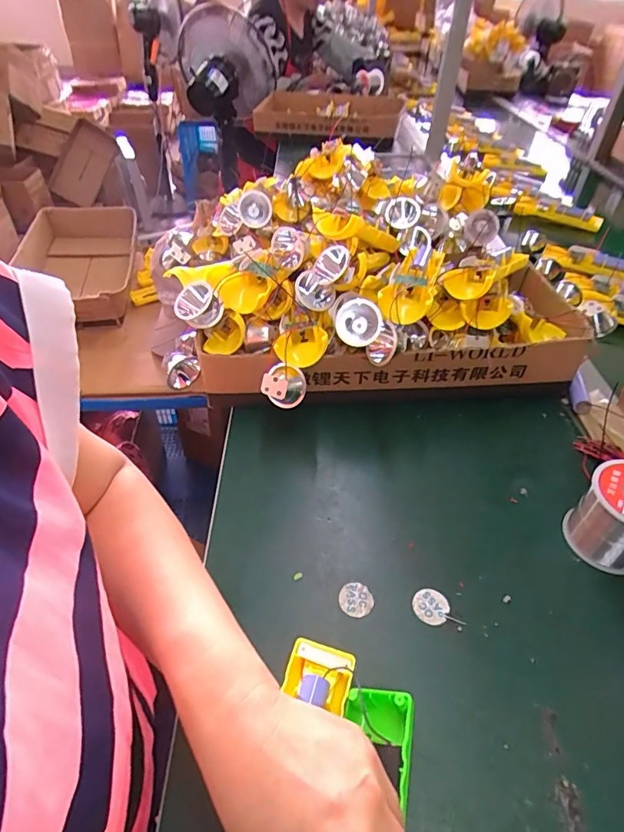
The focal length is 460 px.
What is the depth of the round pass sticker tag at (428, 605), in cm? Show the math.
Edges: (411, 607), (450, 607)
Physical size ≈ 2.9 cm
Apparent size = 450 − 411 = 39 px
Distance = focal length × physical size ÷ apparent size = 460 × 2.9 ÷ 39 = 34.2 cm
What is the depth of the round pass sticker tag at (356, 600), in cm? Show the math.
Edges: (356, 582), (356, 618)
Physical size ≈ 2.8 cm
Apparent size = 618 − 582 = 36 px
Distance = focal length × physical size ÷ apparent size = 460 × 2.8 ÷ 36 = 35.8 cm
